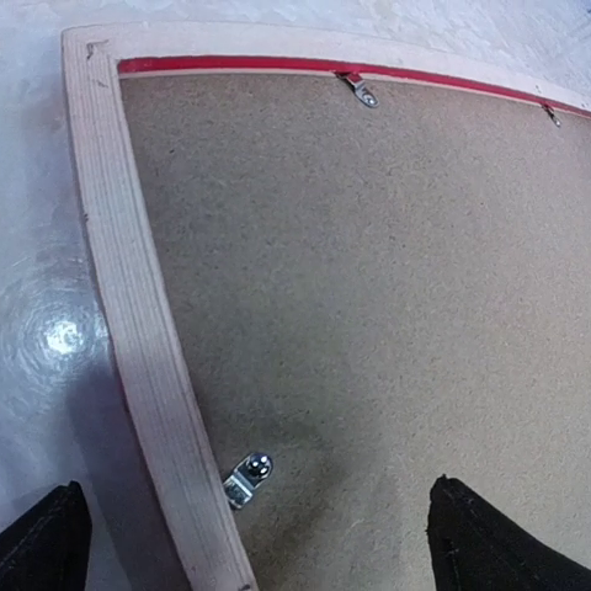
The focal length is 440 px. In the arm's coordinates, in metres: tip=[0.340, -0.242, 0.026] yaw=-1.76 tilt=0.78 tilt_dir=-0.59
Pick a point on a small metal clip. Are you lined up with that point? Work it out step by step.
Small metal clip: pixel (254, 468)
Spot straight below the gripper: (246, 505)
Gap right in the picture: about 0.002 m
Gap up in the picture: about 0.010 m
Picture right, in the arm's axes = (cos(yaw), sin(yaw)) = (cos(-1.76), sin(-1.76)) = (-0.188, -0.982)
Picture up, in the arm's axes = (-sin(yaw), cos(yaw)) = (0.982, -0.188)
Move = gap right * picture right + gap up * picture up = 0.002 * (-0.188, -0.982) + 0.010 * (0.982, -0.188) = (0.009, -0.004) m
New position = tip + move = (0.340, -0.242) + (0.009, -0.004) = (0.349, -0.246) m
Distance to move = sqrt(0.009^2 + (-0.004)^2) = 0.010 m
Lined up (within 0.02 m)? 0.010 < 0.02, so yes
